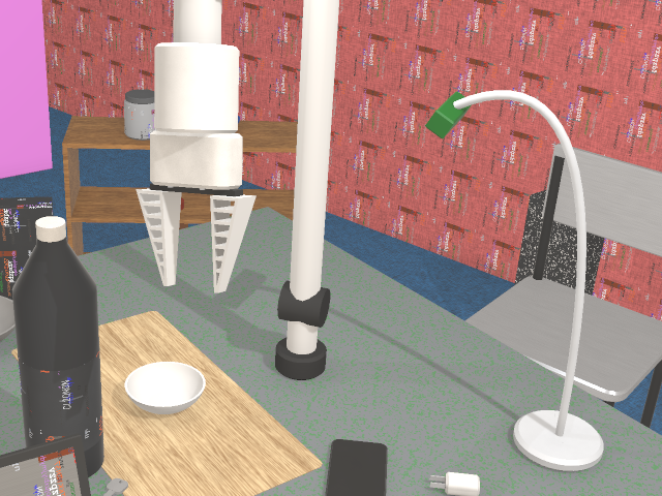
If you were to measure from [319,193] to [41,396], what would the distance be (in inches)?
16.26

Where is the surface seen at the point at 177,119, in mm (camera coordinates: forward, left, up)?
(819, 132, 110)

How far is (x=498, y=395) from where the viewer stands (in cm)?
132.0

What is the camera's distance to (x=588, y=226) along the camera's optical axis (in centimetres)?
251.6

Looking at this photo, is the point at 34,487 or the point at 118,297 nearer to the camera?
the point at 34,487

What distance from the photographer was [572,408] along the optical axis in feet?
4.276

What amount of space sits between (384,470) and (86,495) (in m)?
0.392

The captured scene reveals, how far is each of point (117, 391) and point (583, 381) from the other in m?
1.284

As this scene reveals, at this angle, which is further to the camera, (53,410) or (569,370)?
(569,370)

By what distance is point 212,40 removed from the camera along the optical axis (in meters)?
0.830

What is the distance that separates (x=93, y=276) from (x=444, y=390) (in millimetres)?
604

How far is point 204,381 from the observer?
4.087ft

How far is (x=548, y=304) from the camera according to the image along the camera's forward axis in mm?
2527

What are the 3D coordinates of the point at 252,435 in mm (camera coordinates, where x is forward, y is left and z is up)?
(1200, 98, -236)

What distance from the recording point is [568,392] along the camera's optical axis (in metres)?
1.185

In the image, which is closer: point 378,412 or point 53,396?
point 53,396

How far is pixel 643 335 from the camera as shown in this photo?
7.920 ft
